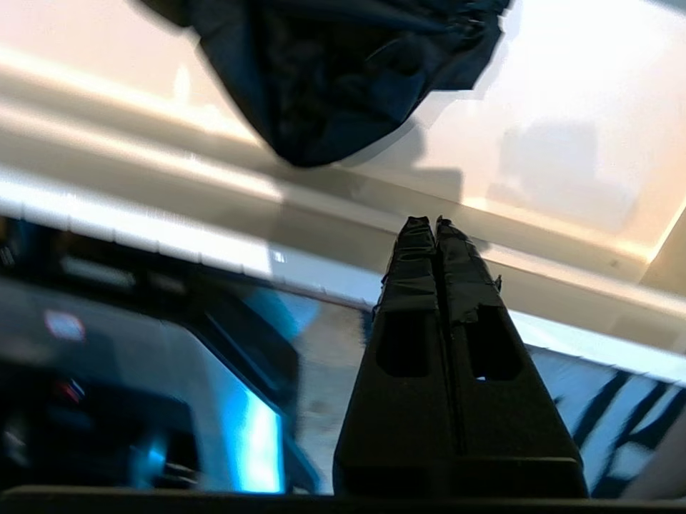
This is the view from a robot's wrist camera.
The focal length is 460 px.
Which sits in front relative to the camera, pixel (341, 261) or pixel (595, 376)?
Pixel (341, 261)
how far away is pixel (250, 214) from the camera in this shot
26.9 centimetres
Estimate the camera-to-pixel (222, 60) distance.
22.1 centimetres
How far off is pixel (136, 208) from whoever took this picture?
24.2 centimetres
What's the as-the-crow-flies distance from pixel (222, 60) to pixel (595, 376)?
76.4 centimetres
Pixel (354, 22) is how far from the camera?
22.2 centimetres
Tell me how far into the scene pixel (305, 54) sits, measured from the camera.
23.6 centimetres
